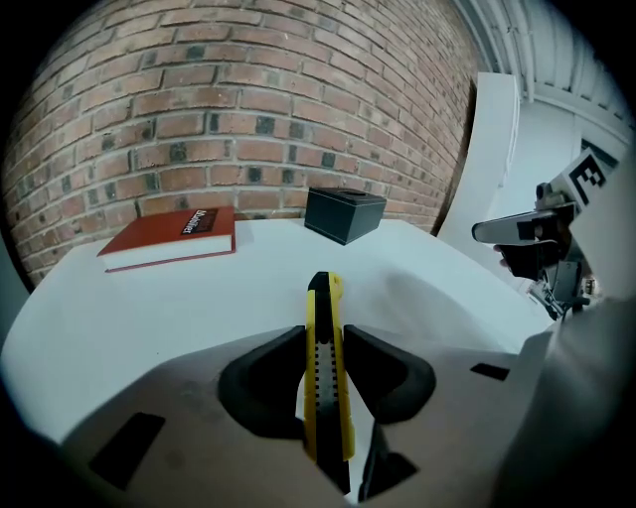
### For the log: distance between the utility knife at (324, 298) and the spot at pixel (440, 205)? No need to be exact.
45 in

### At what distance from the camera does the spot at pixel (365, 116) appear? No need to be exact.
13 in

